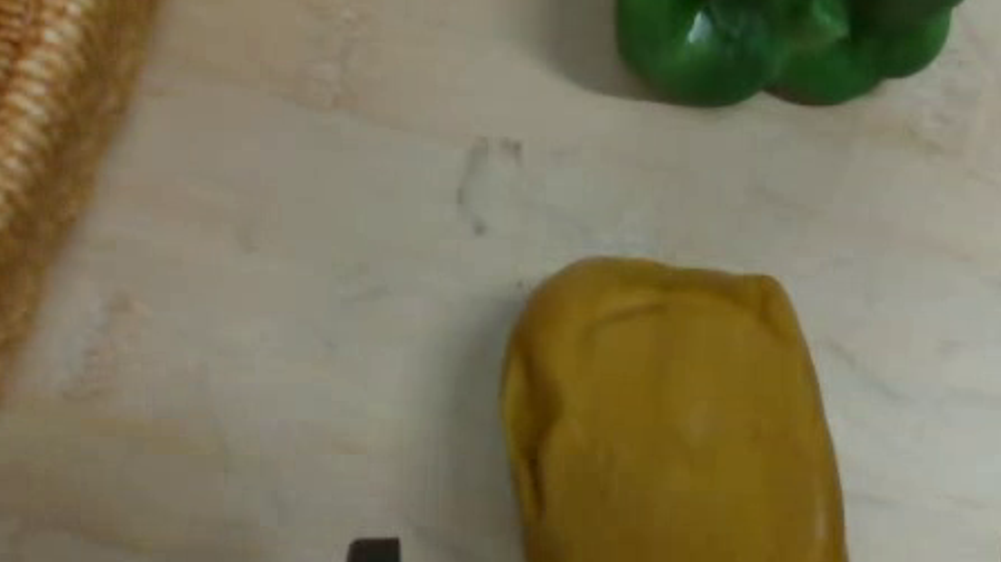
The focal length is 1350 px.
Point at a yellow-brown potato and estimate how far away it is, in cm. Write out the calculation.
Location: (677, 531)
Edges: (526, 535), (842, 503)
Span in pixels = sqrt((842 - 526)**2 + (535 - 503)**2) = 318 px
Real span ~ 4.9 cm
Depth = focal length * real span / span in pixels = 1350 * 4.9 / 318 = 20.8 cm
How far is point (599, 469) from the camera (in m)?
0.211
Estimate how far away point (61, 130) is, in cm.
23.5
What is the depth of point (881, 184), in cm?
27.2
